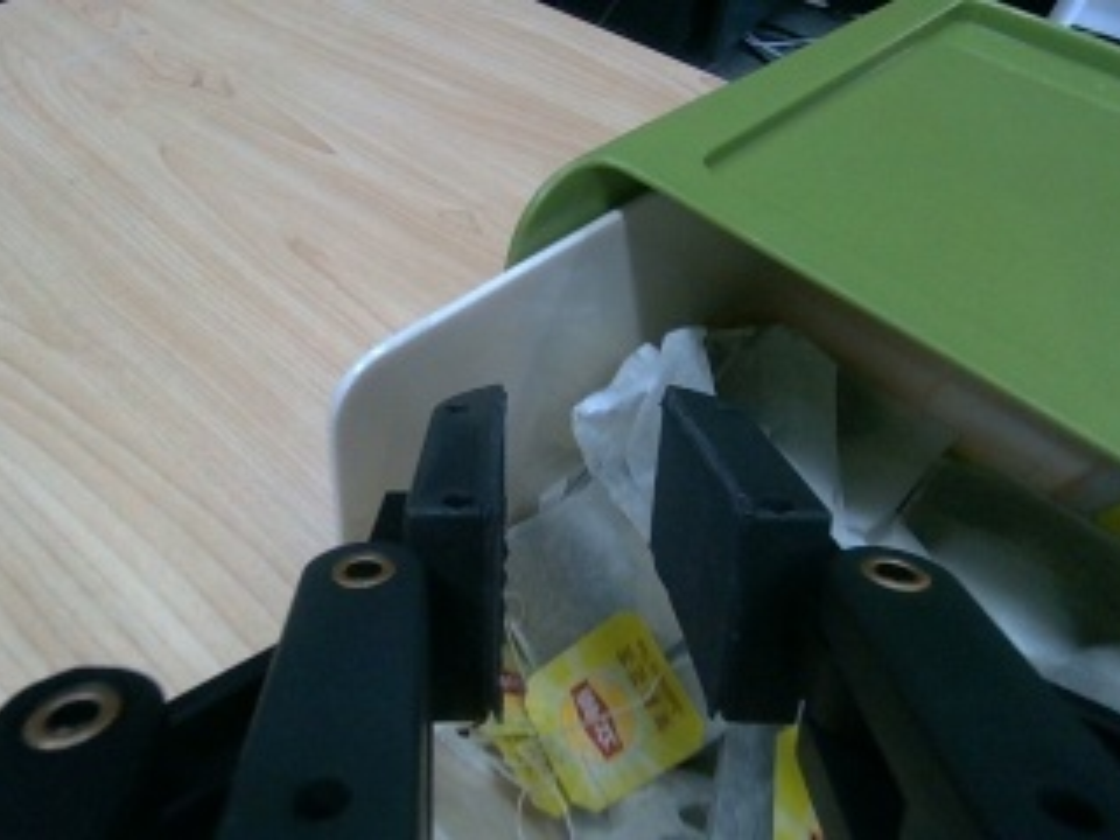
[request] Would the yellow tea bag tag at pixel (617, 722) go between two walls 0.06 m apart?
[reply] yes
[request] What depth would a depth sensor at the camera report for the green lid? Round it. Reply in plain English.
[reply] The z-distance from the camera to the green lid is 0.13 m.
